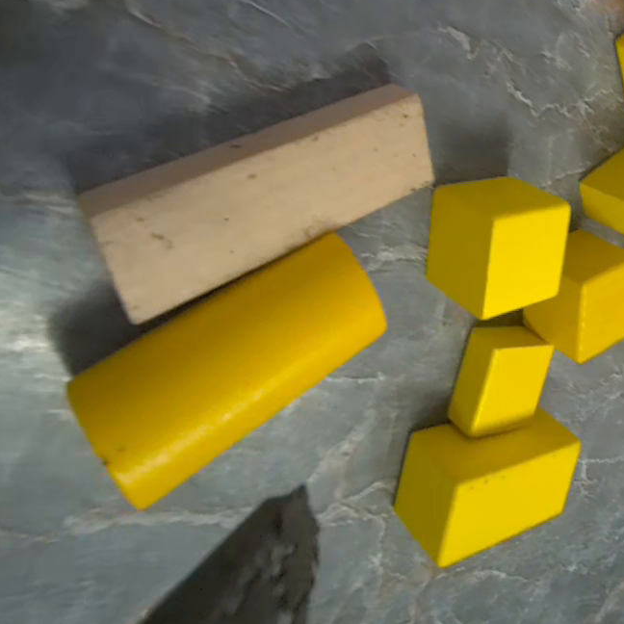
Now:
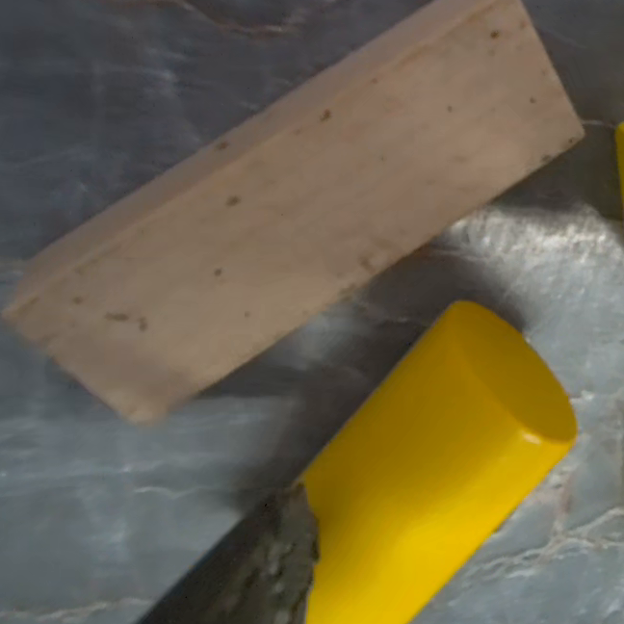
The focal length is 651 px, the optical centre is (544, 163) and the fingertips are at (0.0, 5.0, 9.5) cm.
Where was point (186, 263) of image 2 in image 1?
[210, 209]
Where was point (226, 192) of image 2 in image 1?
[250, 169]
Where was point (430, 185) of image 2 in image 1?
[352, 191]
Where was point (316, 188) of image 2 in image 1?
[296, 178]
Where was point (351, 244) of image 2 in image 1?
[303, 217]
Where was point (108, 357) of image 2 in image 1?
[139, 263]
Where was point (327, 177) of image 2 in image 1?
[305, 173]
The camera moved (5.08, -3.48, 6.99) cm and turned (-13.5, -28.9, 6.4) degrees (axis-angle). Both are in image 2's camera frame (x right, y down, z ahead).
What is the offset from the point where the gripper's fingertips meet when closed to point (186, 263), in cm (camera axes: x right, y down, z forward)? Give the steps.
Match in image 1: (210, 209)
Lens distortion: small
Corrected for the turn = (210, 209) rotated by (13.5, 28.9, -6.4) degrees = (562, 71)
Shift in x = 562 - 186 = 376 px
Pixels from centre = 562 - 544 = 18 px
Depth = (focal length * move right - pixels from centre * move ahead) / shift = (651 * 5.08 - 18 * 6.99) / 376 = (3307.08 - 125.82) / 376 = 3181.26 / 376 = 8.5 cm
Right of the camera = (x - centre x) * depth / focal length = (186 - 544) * 8.5 / 651 = -4.7 cm
Down from the camera = (y - centre y) * depth / focal length = (263 - 163) * 8.5 / 651 = 1.3 cm
Offset = (right, down, depth) - fingertips = (-4.7, 1.3, 8.5) - (0.0, 5.0, 9.5) = (-4.7, -3.7, -1.0) cm
Between the fingers? no
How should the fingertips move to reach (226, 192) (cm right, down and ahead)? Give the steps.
Match in image 1: (250, 169)
Lens distortion: small
Corrected for the turn = (250, 169) rotated by (13.5, 28.9, -6.4) degrees = (589, 29)
Shift in x = 589 - 226 = 363 px
Pixels from centre = 589 - 544 = 45 px
Depth = (focal length * move right - pixels from centre * move ahead) / shift = (651 * 5.08 - 45 * 6.99) / 363 = (3307.08 - 314.55) / 363 = 2992.53 / 363 = 8.2 cm
Right of the camera = (x - centre x) * depth / focal length = (226 - 544) * 8.2 / 651 = -4.0 cm
Down from the camera = (y - centre y) * depth / focal length = (192 - 163) * 8.2 / 651 = 0.4 cm
Offset = (right, down, depth) - fingertips = (-4.0, 0.4, 8.2) - (0.0, 5.0, 9.5) = (-4.0, -4.6, -1.3) cm
Between the fingers? no
